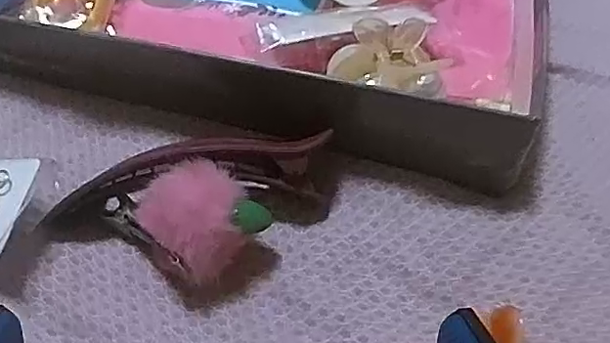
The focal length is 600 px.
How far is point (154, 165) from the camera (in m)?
0.202
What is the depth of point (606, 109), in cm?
22.7
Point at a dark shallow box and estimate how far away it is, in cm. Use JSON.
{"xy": [470, 145], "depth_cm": 19.8}
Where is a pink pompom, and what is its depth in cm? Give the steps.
Pixel: (188, 206)
Edge pixels: (161, 173), (236, 256)
Size in the image = √((236 - 161)² + (256 - 173)²) = 112 px
Real size ≈ 3.6 cm
Depth = focal length · real size / size in the image = 600 · 3.6 / 112 = 19.3 cm
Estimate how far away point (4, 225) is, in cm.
19.7
